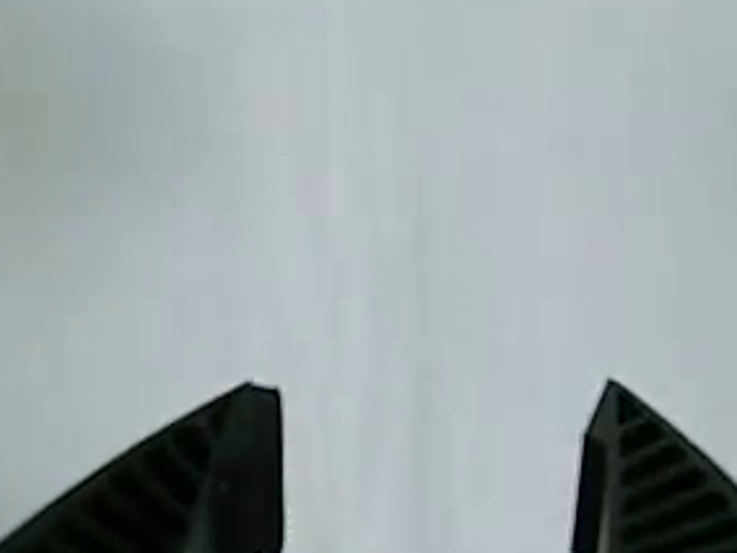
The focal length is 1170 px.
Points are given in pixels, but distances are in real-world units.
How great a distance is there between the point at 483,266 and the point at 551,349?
1.9cm

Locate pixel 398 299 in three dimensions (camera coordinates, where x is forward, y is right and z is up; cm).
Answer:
(21.6, 0.5, -0.4)

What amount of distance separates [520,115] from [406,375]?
0.170 ft

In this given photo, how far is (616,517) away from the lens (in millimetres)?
107

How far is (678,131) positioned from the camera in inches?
8.24

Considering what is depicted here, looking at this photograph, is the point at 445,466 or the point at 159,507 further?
the point at 445,466

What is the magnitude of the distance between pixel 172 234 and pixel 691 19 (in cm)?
10.1

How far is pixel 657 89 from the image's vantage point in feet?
0.686

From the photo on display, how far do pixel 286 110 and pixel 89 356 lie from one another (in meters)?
0.060

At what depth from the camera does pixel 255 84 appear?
21.5cm

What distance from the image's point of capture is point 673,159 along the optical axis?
0.210m

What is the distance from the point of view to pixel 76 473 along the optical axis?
0.224m

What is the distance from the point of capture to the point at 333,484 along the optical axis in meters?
0.219

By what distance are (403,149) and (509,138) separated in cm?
1.9

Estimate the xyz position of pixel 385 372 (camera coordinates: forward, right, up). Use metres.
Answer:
(0.217, 0.003, -0.018)

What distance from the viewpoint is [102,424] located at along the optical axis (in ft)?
0.729

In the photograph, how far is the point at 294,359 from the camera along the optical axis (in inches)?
8.59

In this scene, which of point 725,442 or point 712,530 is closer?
point 712,530

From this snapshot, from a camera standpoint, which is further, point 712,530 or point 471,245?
point 471,245

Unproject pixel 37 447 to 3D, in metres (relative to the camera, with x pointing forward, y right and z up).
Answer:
(0.224, -0.063, -0.033)
